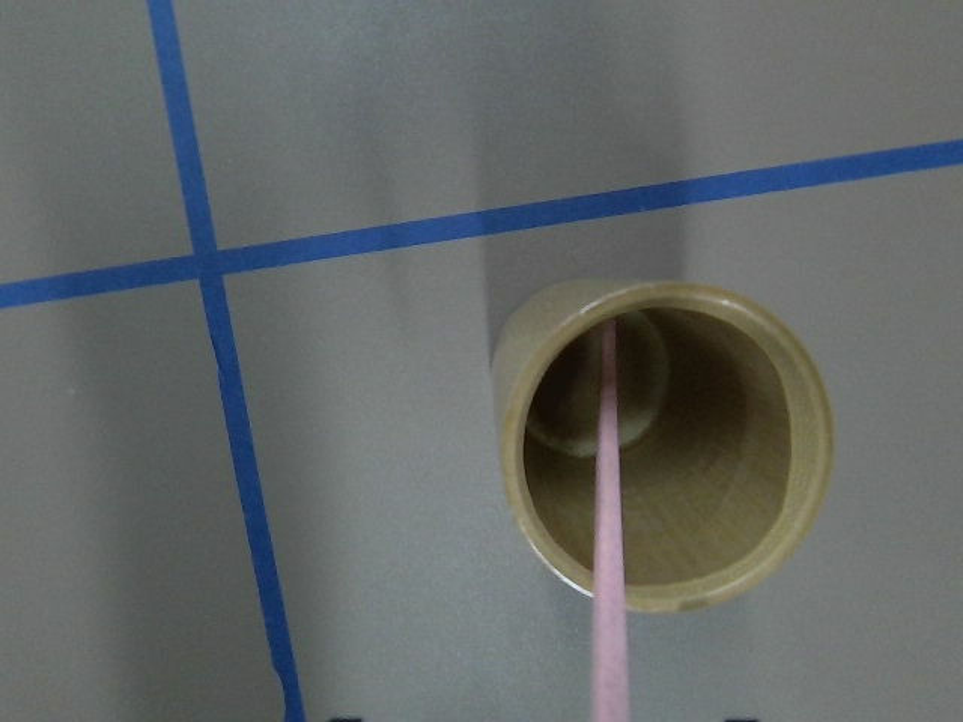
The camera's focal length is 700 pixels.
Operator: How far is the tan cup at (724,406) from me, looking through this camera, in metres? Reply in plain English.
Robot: From where the picture was taken, the tan cup at (724,406) is about 0.225 m away.
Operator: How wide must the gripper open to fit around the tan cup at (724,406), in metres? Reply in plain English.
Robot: The estimated width of the tan cup at (724,406) is 0.079 m.
